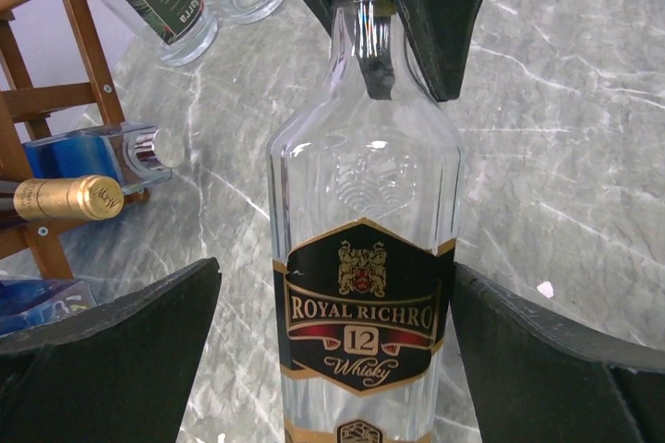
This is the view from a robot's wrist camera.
**To place the gold-foil bottle seen at (65,197) at the horizontal centre of the image, should we move it left or right?**
right

**Centring the blue bottle seen at (79,151) horizontally in the frame: does it need to travel right or left?**
right

